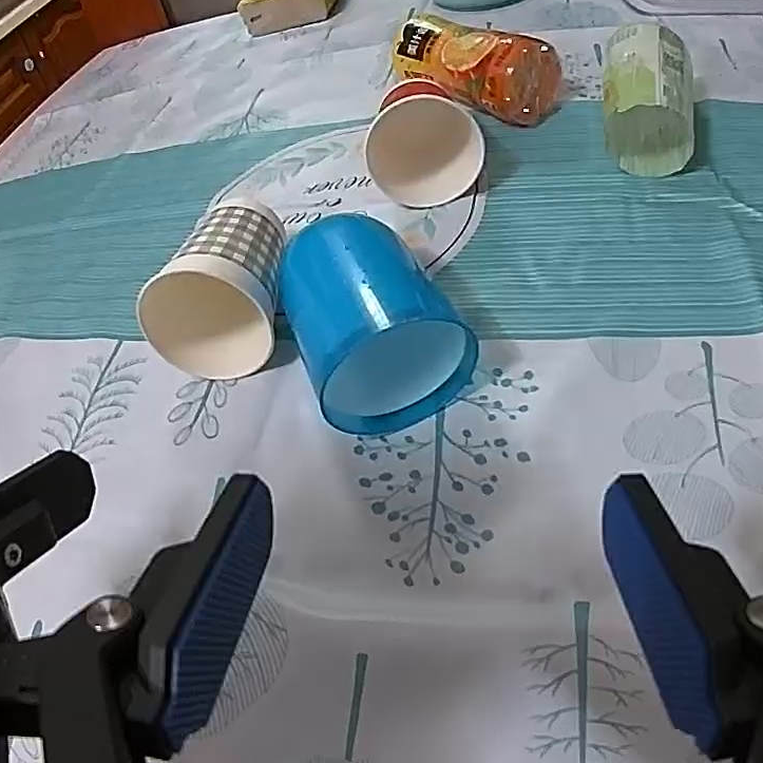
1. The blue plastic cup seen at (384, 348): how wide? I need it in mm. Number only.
66
